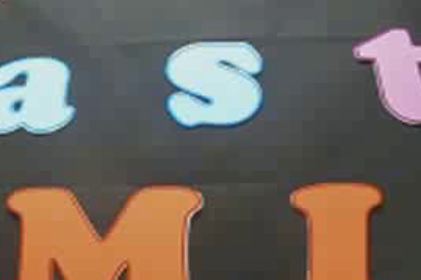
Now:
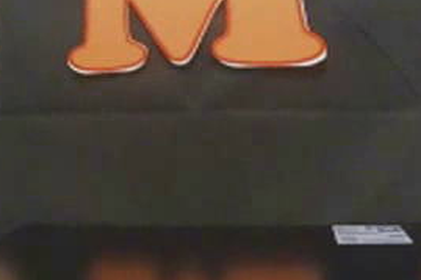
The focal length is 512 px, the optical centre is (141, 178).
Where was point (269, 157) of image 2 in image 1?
out of view
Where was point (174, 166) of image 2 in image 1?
out of view
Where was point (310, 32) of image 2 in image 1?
out of view
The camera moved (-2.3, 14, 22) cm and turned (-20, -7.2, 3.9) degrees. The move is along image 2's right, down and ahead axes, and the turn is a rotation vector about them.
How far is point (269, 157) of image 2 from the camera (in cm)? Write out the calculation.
Match in image 1: out of view, so can't triangulate
Depth ≈ 73.6 cm
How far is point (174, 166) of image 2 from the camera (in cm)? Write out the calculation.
Match in image 1: out of view, so can't triangulate
Depth ≈ 78.0 cm
